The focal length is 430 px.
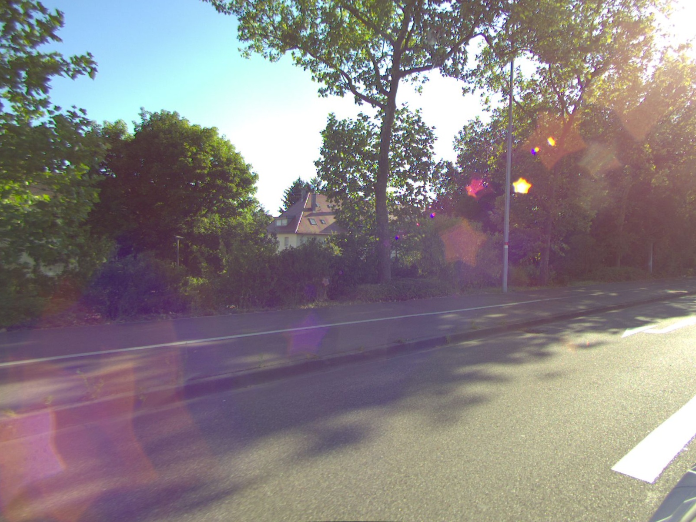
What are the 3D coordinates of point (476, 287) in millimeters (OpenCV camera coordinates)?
(4568, 906, 15215)

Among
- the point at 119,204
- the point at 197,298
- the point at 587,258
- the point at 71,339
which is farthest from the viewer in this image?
the point at 119,204

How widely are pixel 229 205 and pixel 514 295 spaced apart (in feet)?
76.9

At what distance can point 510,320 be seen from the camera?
8.95 meters

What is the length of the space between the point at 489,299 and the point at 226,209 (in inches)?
941

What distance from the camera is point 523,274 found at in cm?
1818

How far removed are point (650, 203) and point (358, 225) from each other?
72.3 ft

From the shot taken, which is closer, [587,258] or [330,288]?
[330,288]

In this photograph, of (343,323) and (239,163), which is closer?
(343,323)

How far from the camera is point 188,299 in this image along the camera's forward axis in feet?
31.3

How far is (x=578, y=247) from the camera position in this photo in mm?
24360

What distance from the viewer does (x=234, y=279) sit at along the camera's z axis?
1072 cm

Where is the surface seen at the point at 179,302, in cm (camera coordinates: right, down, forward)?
(-359, 86, 931)

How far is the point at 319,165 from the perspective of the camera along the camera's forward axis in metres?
12.9

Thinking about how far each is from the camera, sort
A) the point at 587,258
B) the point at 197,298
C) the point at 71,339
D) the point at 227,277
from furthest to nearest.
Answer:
the point at 587,258, the point at 227,277, the point at 197,298, the point at 71,339

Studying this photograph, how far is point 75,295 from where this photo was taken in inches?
341

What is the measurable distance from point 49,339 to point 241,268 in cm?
482

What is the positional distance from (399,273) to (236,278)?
6499 mm

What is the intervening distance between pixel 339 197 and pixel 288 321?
660 centimetres

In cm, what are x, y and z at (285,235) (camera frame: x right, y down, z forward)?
(-927, -372, 6426)

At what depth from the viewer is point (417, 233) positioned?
13713mm

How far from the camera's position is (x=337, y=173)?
1271cm

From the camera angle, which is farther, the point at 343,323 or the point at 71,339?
the point at 343,323
